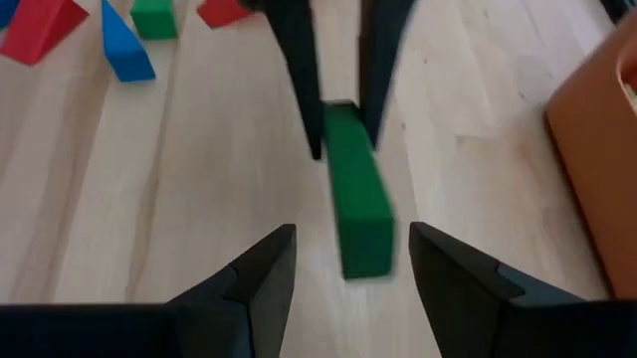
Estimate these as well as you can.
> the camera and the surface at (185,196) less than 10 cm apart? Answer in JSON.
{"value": false}
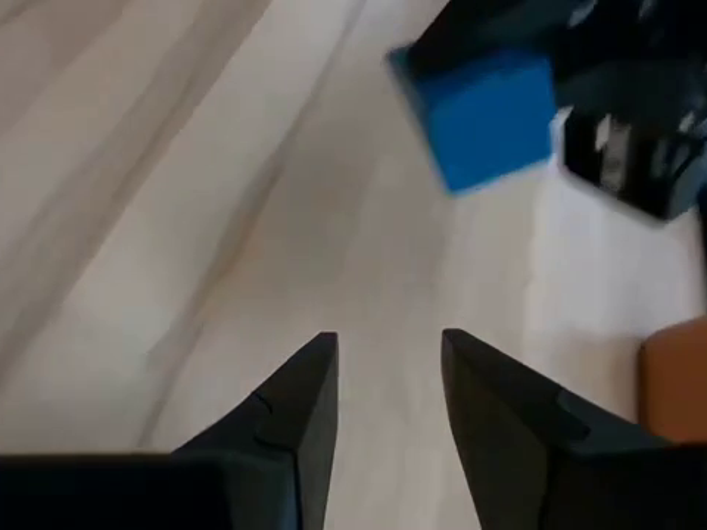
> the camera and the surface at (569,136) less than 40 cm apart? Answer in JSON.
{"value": true}
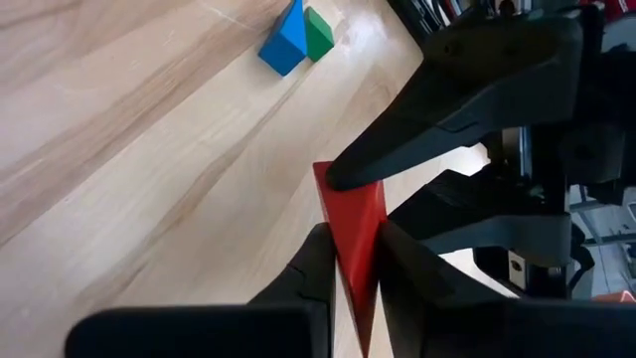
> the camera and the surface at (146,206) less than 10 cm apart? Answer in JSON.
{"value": false}
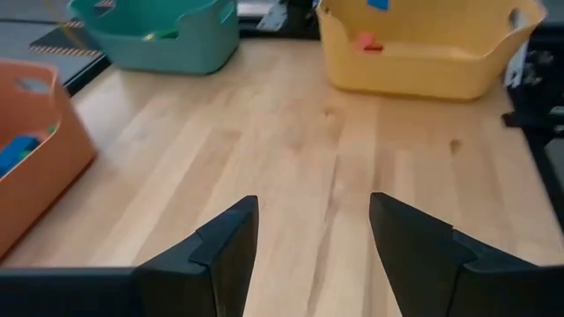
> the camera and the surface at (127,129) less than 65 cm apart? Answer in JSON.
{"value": true}
